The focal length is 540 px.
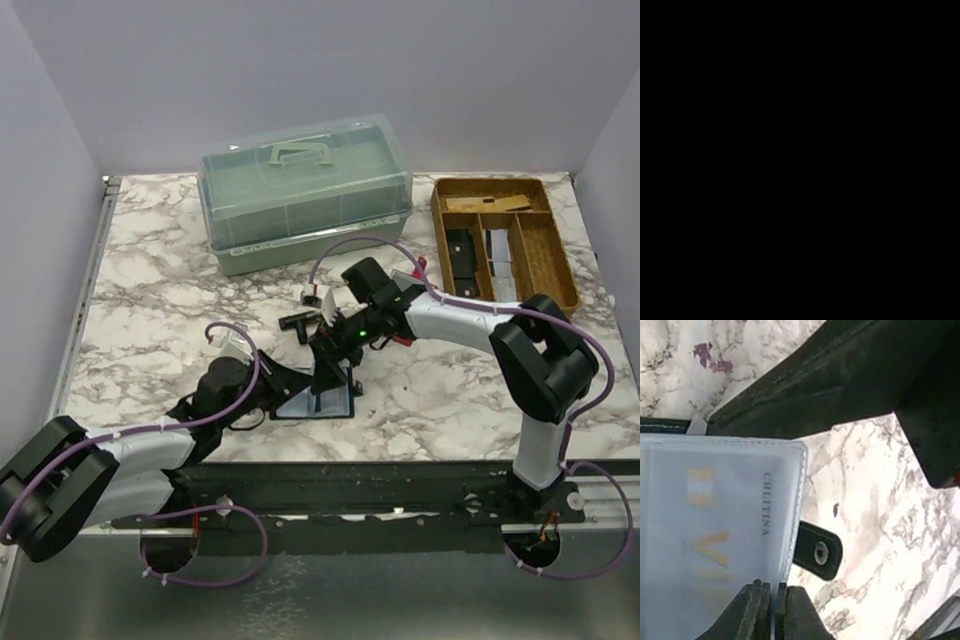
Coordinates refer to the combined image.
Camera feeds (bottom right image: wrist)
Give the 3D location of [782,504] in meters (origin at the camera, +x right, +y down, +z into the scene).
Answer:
(-0.006, 0.008, 0.167)

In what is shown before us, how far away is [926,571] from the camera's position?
55.6 centimetres

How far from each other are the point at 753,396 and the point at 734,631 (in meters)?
0.092

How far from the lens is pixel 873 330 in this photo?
0.545ft

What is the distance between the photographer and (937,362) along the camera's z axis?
0.191 m

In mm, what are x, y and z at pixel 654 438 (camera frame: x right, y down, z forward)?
(-45, -12, 167)

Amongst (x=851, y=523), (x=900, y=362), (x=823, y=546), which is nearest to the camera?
(x=900, y=362)

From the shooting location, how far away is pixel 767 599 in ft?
0.413

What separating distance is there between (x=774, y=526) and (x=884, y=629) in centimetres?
31.1

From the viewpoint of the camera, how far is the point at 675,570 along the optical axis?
0.165 meters

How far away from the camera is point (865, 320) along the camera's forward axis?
16.5cm

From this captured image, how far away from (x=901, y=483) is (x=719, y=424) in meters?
0.297

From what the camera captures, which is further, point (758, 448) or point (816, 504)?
point (816, 504)

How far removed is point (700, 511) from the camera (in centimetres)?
16.6

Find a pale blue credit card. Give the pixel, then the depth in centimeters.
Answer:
(700, 538), 16.5 centimeters

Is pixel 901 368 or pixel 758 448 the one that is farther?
pixel 901 368

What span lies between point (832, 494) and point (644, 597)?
0.582 feet

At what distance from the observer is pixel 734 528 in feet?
0.546
